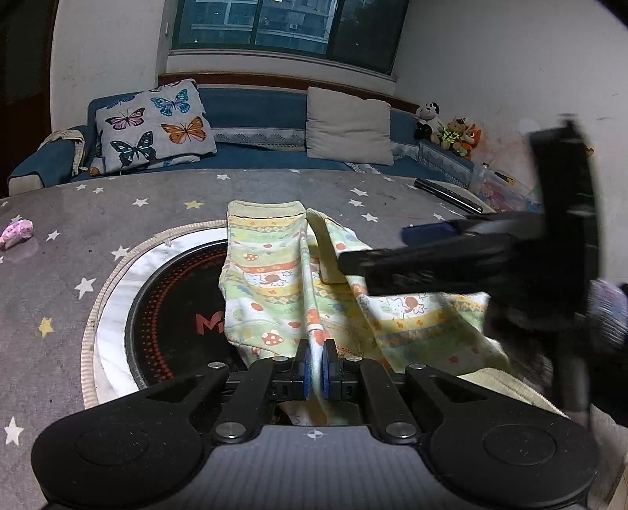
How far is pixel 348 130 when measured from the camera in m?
1.659

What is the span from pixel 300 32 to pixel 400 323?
2.772 meters

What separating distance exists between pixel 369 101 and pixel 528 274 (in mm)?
1937

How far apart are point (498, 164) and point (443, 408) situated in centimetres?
205.2

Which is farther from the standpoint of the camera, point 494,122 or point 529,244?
point 494,122

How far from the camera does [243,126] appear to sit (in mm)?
1568

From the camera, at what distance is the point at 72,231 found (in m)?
0.277

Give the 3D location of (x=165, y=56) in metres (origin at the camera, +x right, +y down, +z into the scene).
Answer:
(-1.106, -1.601, 1.449)

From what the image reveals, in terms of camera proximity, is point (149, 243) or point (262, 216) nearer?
point (149, 243)

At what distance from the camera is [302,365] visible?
11.1 centimetres

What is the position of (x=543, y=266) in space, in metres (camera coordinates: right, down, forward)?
(0.126, -0.005, 0.127)

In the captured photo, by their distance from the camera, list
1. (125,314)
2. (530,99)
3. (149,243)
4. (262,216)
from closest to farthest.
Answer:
(125,314)
(149,243)
(262,216)
(530,99)

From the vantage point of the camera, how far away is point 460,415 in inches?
2.42

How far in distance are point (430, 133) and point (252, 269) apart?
2154mm

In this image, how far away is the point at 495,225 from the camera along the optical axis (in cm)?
17.5

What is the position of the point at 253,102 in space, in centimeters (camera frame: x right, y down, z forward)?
(-38.1, -104.0, 149.9)

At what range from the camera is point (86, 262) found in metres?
0.245

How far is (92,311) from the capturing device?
0.205 metres

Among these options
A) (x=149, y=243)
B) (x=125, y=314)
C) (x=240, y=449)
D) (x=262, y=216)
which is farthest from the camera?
(x=262, y=216)

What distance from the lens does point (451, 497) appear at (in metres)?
0.037

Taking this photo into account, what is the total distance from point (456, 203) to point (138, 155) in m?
1.343

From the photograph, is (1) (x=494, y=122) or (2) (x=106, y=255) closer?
(2) (x=106, y=255)

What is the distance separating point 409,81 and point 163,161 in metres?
2.239
